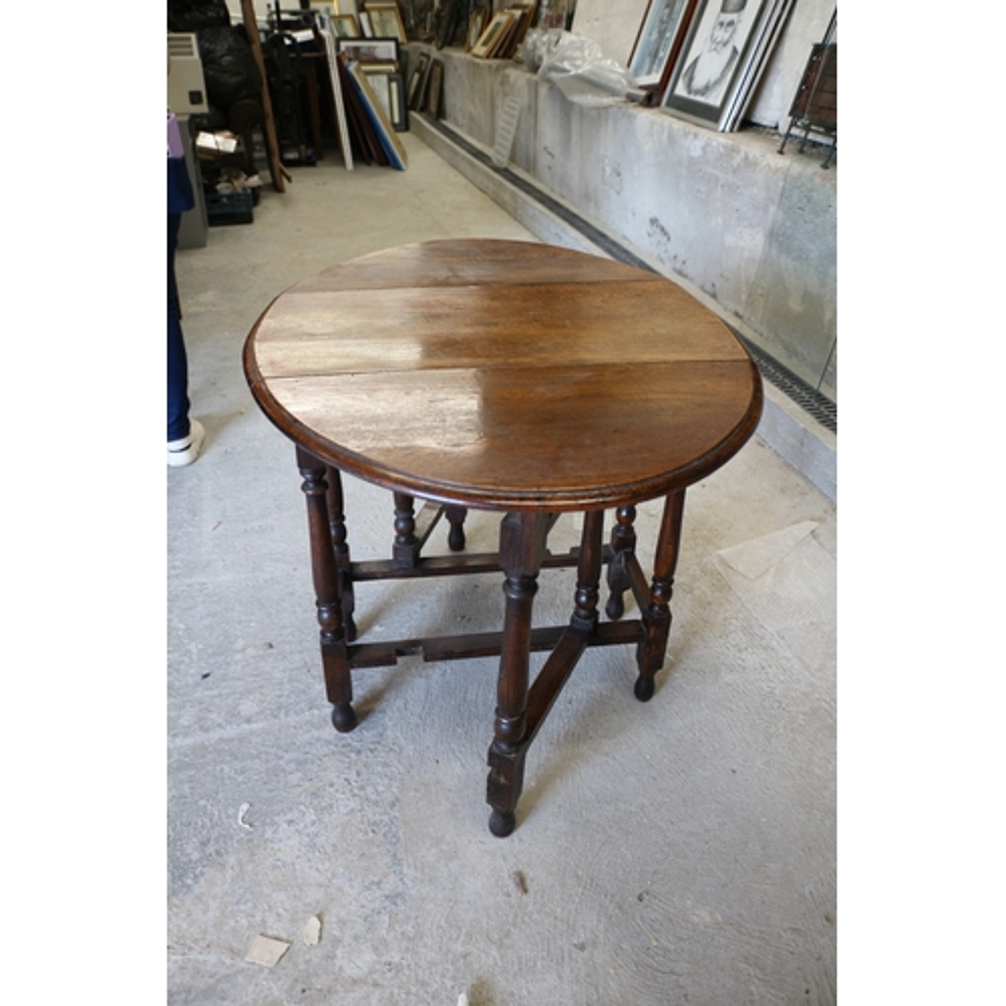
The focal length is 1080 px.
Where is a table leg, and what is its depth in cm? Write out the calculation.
Pixel: (516, 662)
Edge pixels: (499, 835), (524, 514)
Apparent span = sqrt((524 - 499)**2 + (835 - 514)**2) = 322 px
Physical span ~ 53.4 cm
Depth = focal length * physical span / apparent span = 1080 * 53.4 / 322 = 179.1 cm
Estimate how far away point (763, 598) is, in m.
2.50
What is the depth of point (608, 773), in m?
2.07
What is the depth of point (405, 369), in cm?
173.1
